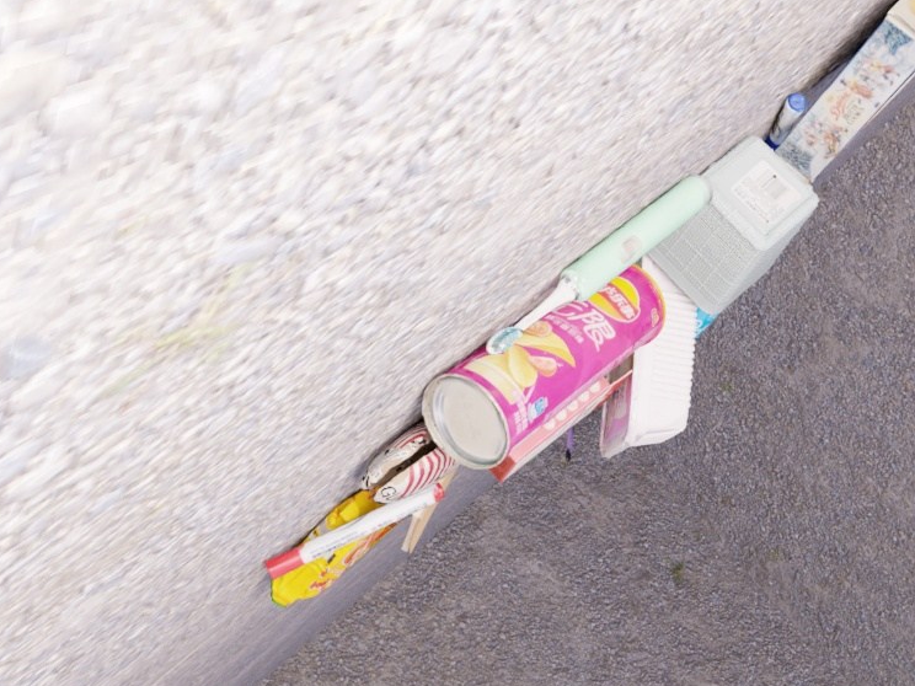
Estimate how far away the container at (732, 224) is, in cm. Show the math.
Edges: (786, 161), (679, 288)
True size ≈ 13.5 cm
Apparent size = sqrt((786 - 679)^2 + (288 - 161)^2) = 166 px
Focal length ≈ 1130 px
Distance from the camera = focal length * true size / apparent size = 1130 * 13.5 / 166 = 91.9 cm
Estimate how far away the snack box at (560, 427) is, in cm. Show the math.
Edges: (494, 476), (630, 366)
True size ≈ 14.9 cm
Apparent size = sqrt((630 - 494)^2 + (476 - 366)^2) = 175 px
Distance from the camera = focal length * true size / apparent size = 1130 * 14.9 / 175 = 96.2 cm
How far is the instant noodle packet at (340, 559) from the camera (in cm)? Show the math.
Edges: (272, 602), (378, 503)
True size ≈ 12.2 cm
Apparent size = sqrt((378 - 272)^2 + (602 - 503)^2) = 145 px
Distance from the camera = focal length * true size / apparent size = 1130 * 12.2 / 145 = 95.1 cm
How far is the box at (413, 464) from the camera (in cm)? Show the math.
Edges: (361, 489), (430, 435)
True size ≈ 6.6 cm
Apparent size = sqrt((430 - 361)^2 + (489 - 435)^2) = 88 px
Distance from the camera = focal length * true size / apparent size = 1130 * 6.6 / 88 = 84.8 cm
